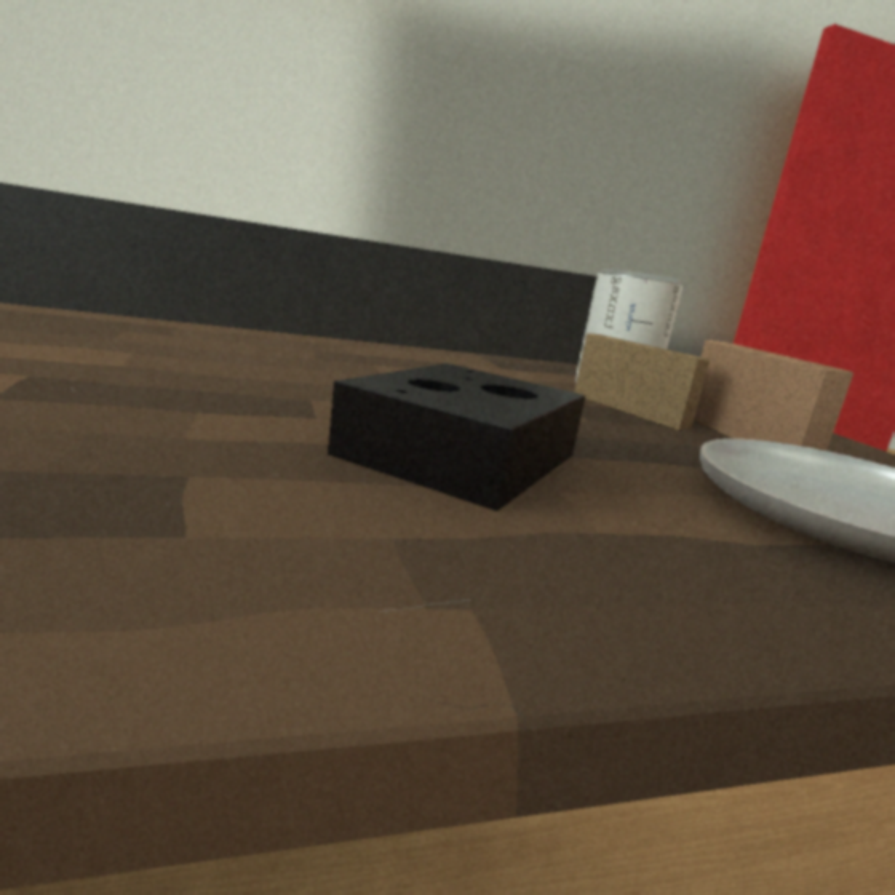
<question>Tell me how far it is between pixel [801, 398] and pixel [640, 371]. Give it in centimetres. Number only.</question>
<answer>12</answer>
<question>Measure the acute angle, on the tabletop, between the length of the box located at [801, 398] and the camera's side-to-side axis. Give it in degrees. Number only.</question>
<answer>76</answer>
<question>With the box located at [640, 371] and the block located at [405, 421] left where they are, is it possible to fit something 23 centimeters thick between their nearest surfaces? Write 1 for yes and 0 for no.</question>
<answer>0</answer>
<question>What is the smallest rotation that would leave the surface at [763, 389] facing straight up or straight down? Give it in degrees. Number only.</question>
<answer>90</answer>
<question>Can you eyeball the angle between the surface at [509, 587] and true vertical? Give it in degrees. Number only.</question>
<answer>90</answer>
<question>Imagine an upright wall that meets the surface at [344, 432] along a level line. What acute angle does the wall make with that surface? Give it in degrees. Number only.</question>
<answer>0</answer>
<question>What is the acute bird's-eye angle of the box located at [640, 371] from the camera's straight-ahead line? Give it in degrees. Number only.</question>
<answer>38</answer>
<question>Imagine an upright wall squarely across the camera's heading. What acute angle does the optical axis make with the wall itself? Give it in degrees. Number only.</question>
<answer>73</answer>
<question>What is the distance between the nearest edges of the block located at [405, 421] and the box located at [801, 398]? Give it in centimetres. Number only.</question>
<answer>16</answer>
